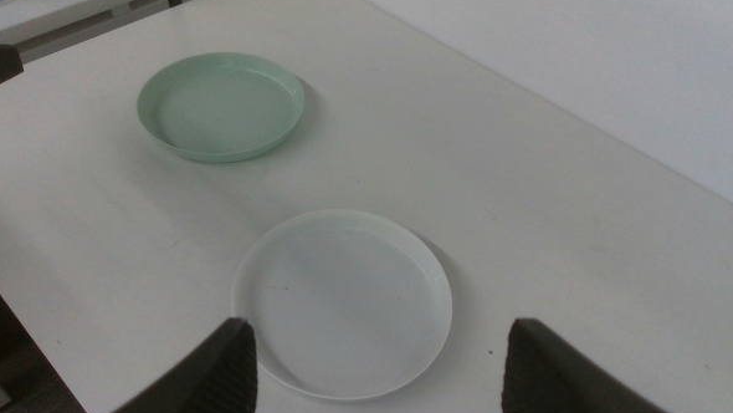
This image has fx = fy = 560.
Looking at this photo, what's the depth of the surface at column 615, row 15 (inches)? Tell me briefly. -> Maybe 24.6 inches.
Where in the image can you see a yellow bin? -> I don't see the yellow bin anywhere in the frame.
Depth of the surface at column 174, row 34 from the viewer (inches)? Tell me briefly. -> Roughly 29.5 inches.
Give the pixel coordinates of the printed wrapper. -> The camera can't see the printed wrapper from here.
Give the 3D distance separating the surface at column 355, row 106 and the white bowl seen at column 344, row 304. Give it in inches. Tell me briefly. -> Just about 10.8 inches.
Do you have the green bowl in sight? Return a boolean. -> True
